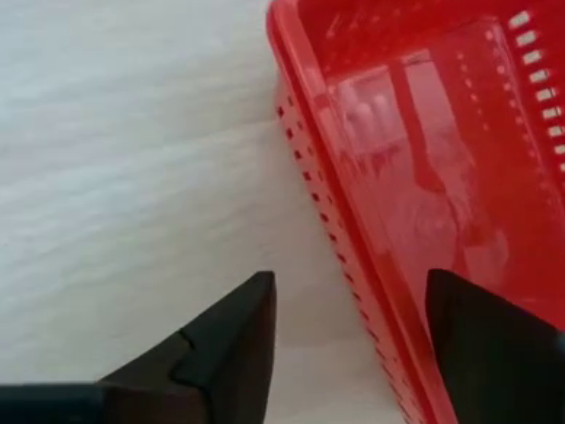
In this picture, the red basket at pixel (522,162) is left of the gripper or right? Right
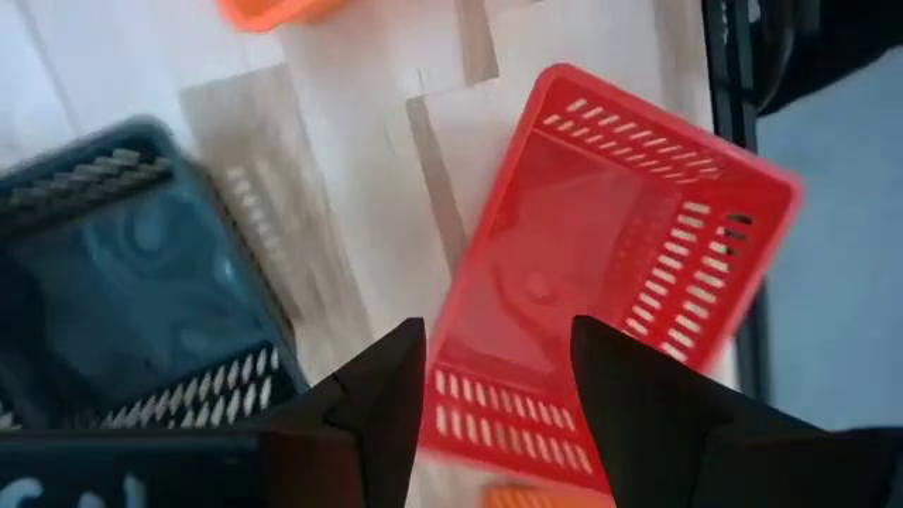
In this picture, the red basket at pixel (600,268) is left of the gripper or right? Right
